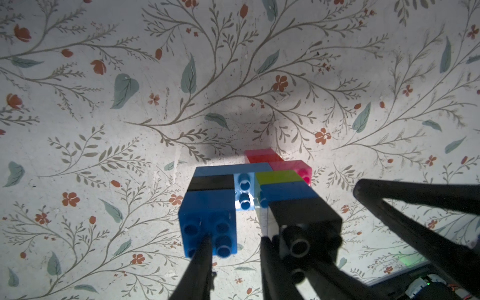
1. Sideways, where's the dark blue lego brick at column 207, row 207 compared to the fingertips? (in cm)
Approximately 1.7 centimetres left.
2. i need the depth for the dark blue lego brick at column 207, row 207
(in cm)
Maybe 9.0 centimetres.
